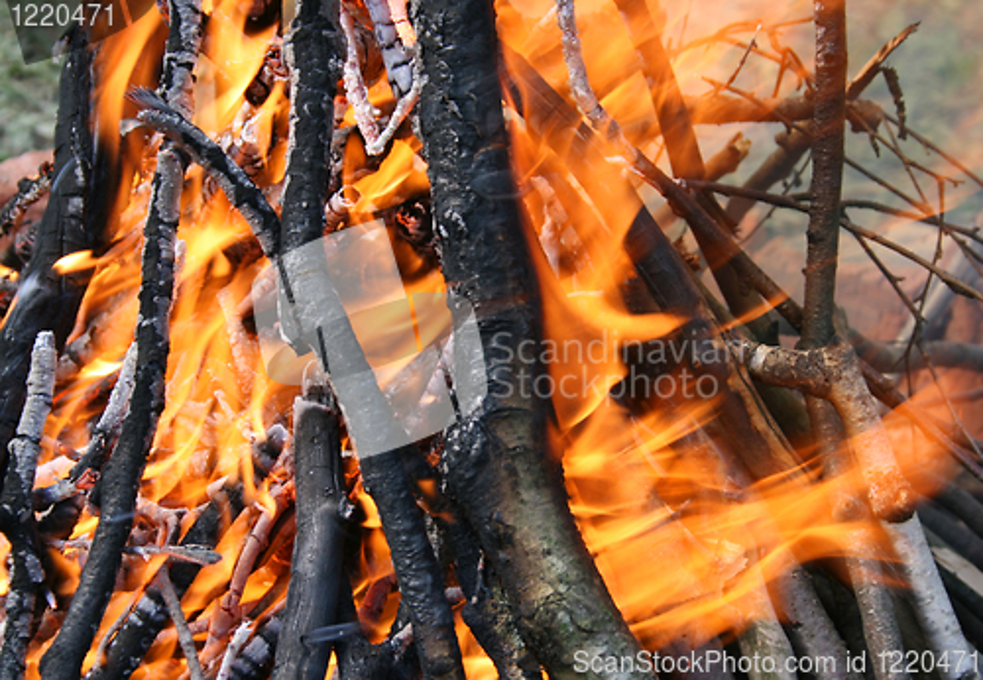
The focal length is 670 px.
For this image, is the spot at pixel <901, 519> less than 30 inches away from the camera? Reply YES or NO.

YES

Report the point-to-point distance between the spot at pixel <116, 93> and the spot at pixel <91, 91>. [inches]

0.7 inches

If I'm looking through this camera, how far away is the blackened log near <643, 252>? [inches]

14.8 inches

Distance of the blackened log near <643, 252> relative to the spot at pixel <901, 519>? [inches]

7.6 inches

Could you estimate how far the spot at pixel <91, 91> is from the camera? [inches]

19.5 inches

